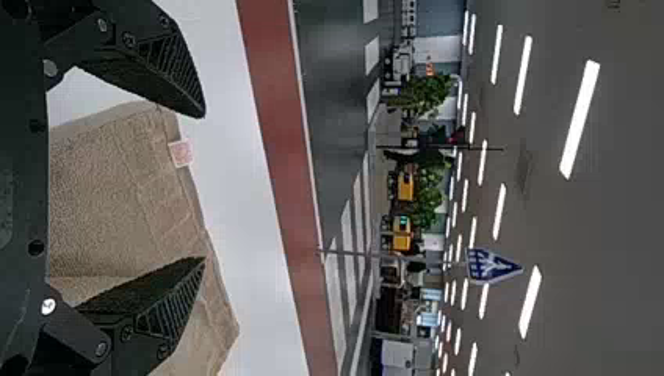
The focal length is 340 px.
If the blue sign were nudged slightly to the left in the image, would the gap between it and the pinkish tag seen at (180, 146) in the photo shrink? Yes
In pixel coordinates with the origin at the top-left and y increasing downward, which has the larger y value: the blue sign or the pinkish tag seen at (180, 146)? The blue sign
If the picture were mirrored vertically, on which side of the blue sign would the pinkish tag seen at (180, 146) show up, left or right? Left
